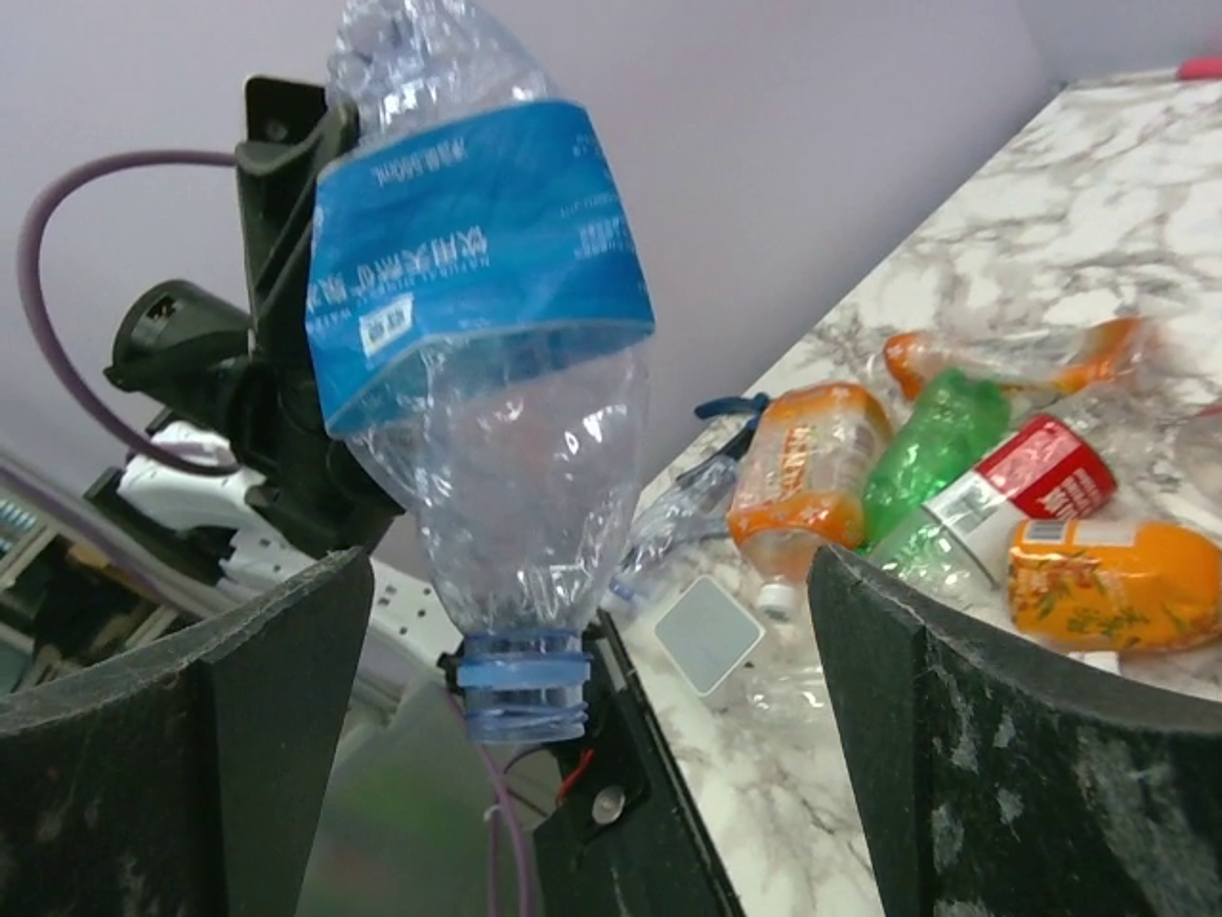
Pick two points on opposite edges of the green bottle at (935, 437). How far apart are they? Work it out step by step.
Physical size ~ 11.6 cm
Edges: (865, 499), (996, 384)
Size in the image = sqrt((996 - 865)**2 + (499 - 384)**2) = 174 px
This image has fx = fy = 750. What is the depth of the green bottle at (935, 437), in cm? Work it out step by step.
Distance from the camera = focal length * physical size / size in the image = 750 * 11.6 / 174 = 50.0 cm
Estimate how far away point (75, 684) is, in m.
0.084
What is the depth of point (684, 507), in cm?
70.5
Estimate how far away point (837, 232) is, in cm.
81.9
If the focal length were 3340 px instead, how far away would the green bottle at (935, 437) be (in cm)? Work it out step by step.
Distance from the camera = focal length * physical size / size in the image = 3340 * 11.6 / 174 = 222.7 cm
